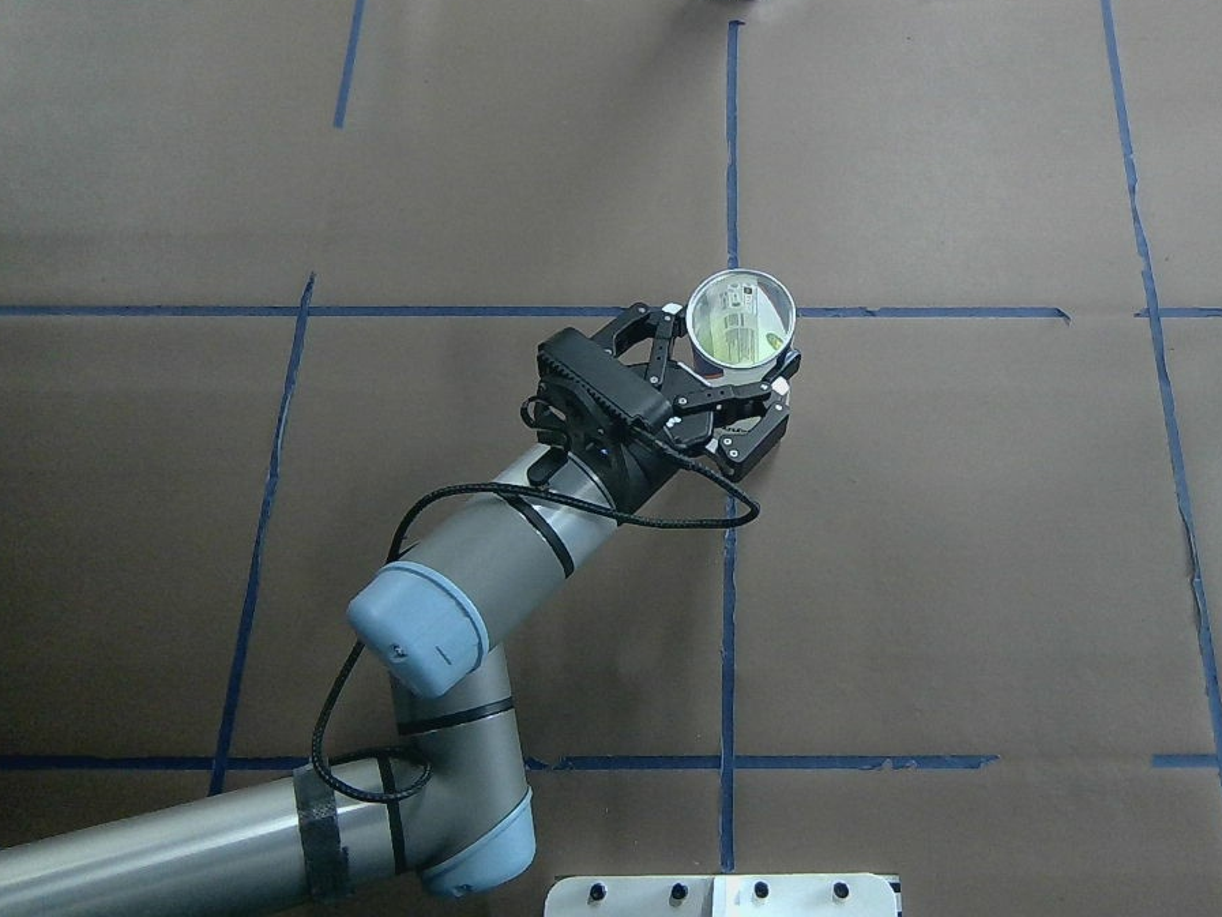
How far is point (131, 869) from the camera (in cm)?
51.9
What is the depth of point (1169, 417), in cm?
86.2
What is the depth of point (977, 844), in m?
0.736
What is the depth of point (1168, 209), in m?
0.939
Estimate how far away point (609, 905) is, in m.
0.706
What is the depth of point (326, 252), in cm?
91.3
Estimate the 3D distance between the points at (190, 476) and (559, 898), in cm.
48.2
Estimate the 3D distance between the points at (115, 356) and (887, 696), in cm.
75.8
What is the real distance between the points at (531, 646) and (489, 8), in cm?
68.0
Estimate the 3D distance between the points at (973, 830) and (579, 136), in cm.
73.6
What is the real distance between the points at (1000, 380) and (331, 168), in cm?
68.3
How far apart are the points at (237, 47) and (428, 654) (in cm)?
79.9
